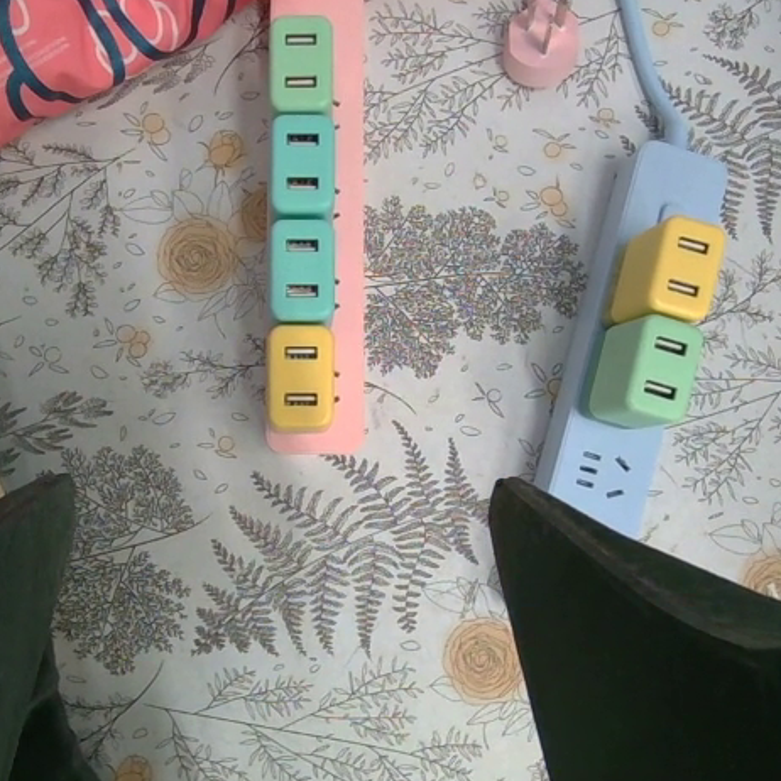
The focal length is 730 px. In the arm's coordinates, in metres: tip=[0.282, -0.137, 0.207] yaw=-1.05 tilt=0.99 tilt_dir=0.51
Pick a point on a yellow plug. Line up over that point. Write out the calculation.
Yellow plug: at (671, 262)
Where the gripper would land: (279, 485)
Gap right in the image ~ 0.153 m
Gap up in the image ~ 0.088 m
Image right, in the arm's axes = (cos(yaw), sin(yaw)) = (cos(-1.05), sin(-1.05)) = (0.498, -0.867)
Image up, in the arm's axes = (-sin(yaw), cos(yaw)) = (0.867, 0.498)
Move = gap right * image right + gap up * image up = 0.153 * (0.498, -0.867) + 0.088 * (0.867, 0.498) = (0.152, -0.089) m
Target = tip + move = (0.282, -0.137) + (0.152, -0.089) = (0.434, -0.226) m
Length of the move = sqrt(0.152**2 + (-0.089)**2) = 0.176 m
Lined up already (within 0.02 m)? 0.176 >= 0.02, so no
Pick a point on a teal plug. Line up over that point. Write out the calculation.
Teal plug: at (651, 349)
Where the gripper would land: (279, 485)
Gap right in the image ~ 0.143 m
Gap up in the image ~ 0.054 m
Image right, in the arm's axes = (cos(yaw), sin(yaw)) = (cos(-1.05), sin(-1.05)) = (0.498, -0.867)
Image up, in the arm's axes = (-sin(yaw), cos(yaw)) = (0.867, 0.498)
Move = gap right * image right + gap up * image up = 0.143 * (0.498, -0.867) + 0.054 * (0.867, 0.498) = (0.118, -0.097) m
Target = tip + move = (0.282, -0.137) + (0.118, -0.097) = (0.400, -0.234) m
Length of the move = sqrt(0.118**2 + (-0.097)**2) = 0.153 m
Lined up already (within 0.02 m)? 0.153 >= 0.02, so no
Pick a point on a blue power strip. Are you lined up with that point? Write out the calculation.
Blue power strip: at (671, 183)
Where the gripper would land: (279, 485)
Gap right in the image ~ 0.180 m
Gap up in the image ~ 0.140 m
Image right, in the arm's axes = (cos(yaw), sin(yaw)) = (cos(-1.05), sin(-1.05)) = (0.498, -0.867)
Image up, in the arm's axes = (-sin(yaw), cos(yaw)) = (0.867, 0.498)
Move = gap right * image right + gap up * image up = 0.180 * (0.498, -0.867) + 0.140 * (0.867, 0.498) = (0.211, -0.086) m
Target = tip + move = (0.282, -0.137) + (0.211, -0.086) = (0.493, -0.223) m
Length of the move = sqrt(0.211**2 + (-0.086)**2) = 0.228 m
Lined up (within 0.02 m)? 0.228 >= 0.02, so no
